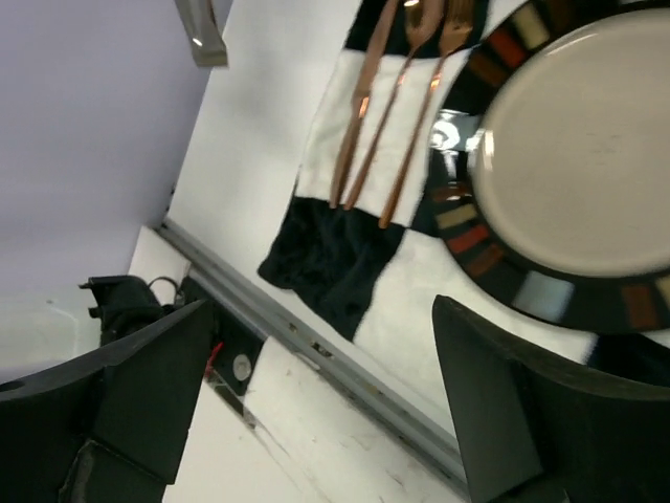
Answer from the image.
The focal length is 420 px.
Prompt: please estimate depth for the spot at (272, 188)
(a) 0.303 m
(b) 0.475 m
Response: b

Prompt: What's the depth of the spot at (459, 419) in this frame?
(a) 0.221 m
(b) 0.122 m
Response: b

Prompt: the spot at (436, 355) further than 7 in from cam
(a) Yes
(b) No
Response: a

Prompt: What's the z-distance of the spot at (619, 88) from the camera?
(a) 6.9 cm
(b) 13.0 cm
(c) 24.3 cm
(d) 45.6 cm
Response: c

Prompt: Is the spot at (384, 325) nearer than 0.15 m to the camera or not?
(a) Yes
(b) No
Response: b

